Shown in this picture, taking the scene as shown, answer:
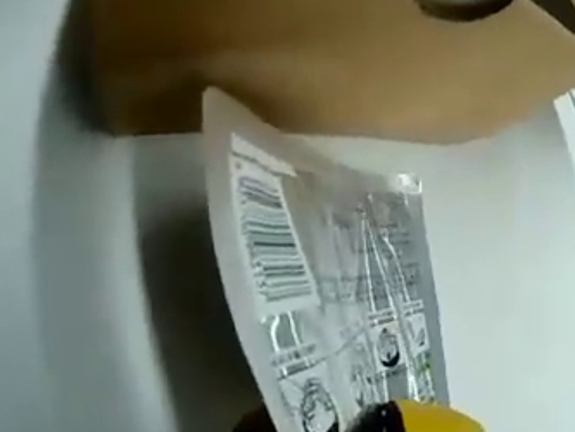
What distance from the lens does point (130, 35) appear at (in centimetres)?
7.0

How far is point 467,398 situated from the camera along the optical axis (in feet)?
0.468

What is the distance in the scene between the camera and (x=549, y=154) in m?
0.214

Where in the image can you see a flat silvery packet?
(325, 277)

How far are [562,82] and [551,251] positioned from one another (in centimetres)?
13.6

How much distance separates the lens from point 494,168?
0.604 ft

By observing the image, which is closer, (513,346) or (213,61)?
(213,61)

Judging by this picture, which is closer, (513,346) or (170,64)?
(170,64)

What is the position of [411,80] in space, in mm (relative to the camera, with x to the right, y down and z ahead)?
(38, -43, 104)

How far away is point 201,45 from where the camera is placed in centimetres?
8.0

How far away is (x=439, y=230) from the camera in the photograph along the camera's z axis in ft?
0.520

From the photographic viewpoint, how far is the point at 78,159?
0.117 metres

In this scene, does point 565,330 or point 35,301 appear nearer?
point 35,301

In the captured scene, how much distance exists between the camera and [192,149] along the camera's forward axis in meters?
0.131

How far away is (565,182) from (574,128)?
75 mm

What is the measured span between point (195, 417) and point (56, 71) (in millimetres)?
144

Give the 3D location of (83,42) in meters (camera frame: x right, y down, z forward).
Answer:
(-0.090, -0.075, 0.126)

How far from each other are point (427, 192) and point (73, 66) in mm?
168
